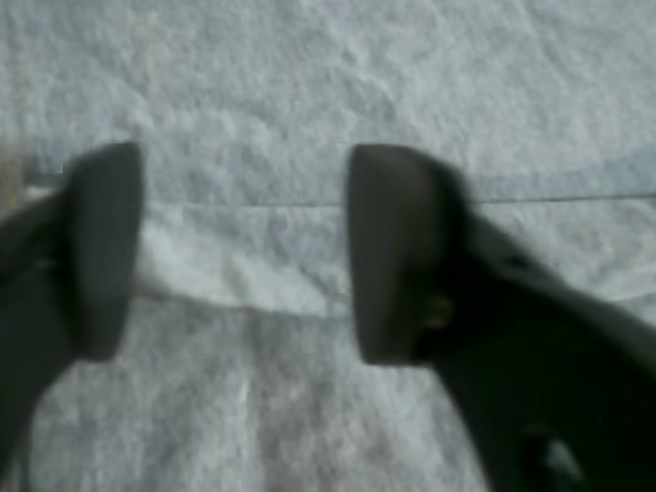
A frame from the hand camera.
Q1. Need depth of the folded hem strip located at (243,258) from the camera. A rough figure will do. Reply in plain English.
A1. It's about 19 cm away.

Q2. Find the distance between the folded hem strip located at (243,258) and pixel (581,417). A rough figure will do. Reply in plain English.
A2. roughly 13 cm

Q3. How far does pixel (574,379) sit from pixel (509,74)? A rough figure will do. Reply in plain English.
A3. It's about 20 cm.

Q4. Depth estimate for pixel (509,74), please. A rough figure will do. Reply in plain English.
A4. 24 cm or so.

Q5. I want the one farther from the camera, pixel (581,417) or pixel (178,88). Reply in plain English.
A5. Farther: pixel (178,88)

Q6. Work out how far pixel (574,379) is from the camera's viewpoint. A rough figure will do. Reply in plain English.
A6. Approximately 7 cm.

